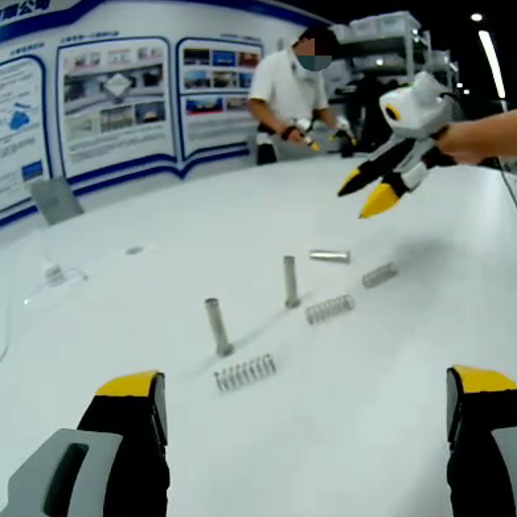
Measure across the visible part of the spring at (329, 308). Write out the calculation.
Actual size ≈ 5.4 cm
Edges: (307, 317), (352, 299)
Size in pixels = √((352 - 307)² + (317 - 299)²) = 48 px
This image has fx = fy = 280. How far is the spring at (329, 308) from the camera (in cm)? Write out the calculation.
Distance from the camera = focal length · actual size / size in pixels = 280 · 5.4 / 48 = 31.5 cm
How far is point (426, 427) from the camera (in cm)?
15.5
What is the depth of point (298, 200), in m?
0.719
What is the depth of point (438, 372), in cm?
20.2
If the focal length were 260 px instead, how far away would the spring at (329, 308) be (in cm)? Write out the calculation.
Distance from the camera = focal length · actual size / size in pixels = 260 · 5.4 / 48 = 29.2 cm
